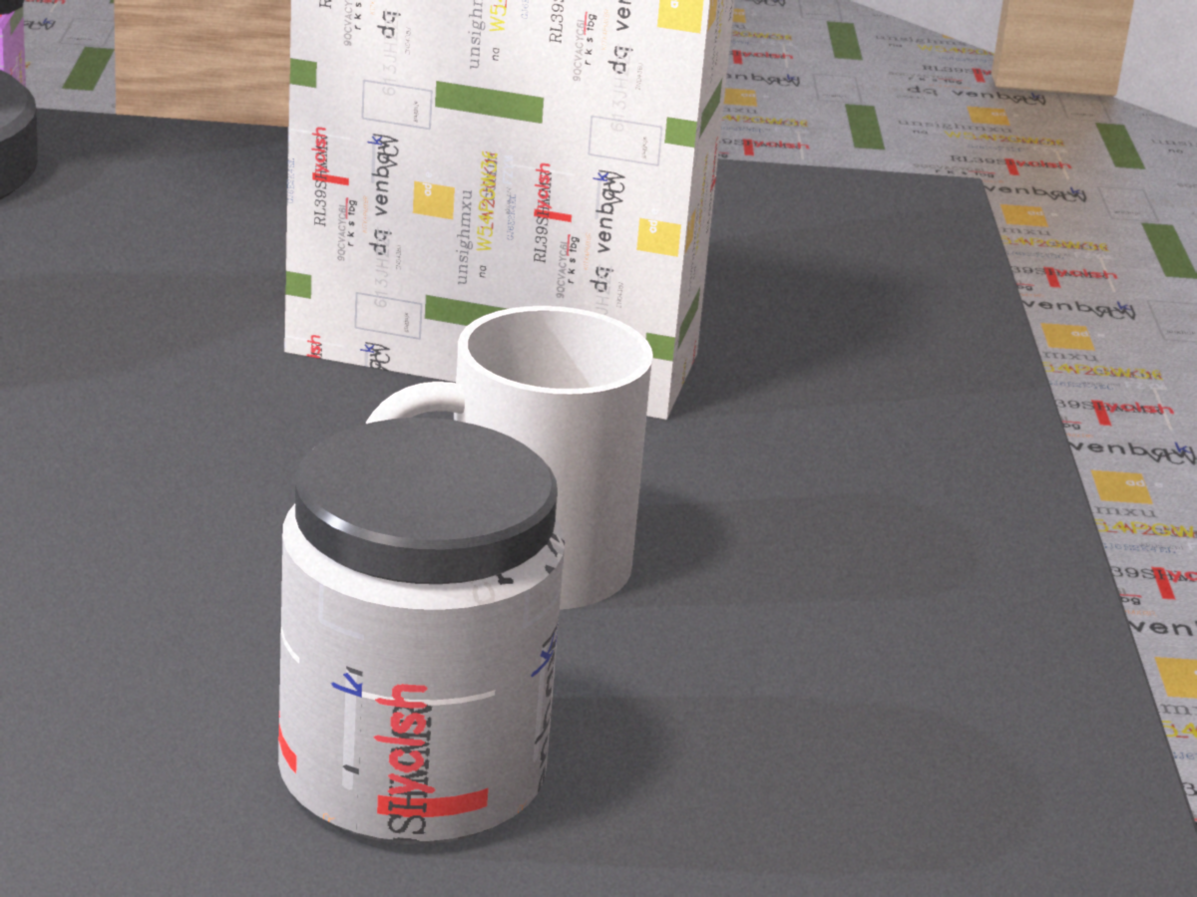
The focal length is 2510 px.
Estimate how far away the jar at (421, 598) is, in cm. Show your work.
True size ≈ 13.0 cm
Endpoints: (417, 844), (425, 418)
Size in pixels = √((425 - 417)² + (844 - 418)²) = 426 px
Distance from the camera = focal length · true size / size in pixels = 2510 · 13.0 / 426 = 76.6 cm
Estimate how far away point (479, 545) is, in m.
0.716
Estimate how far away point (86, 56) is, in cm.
338.4
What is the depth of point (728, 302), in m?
1.126
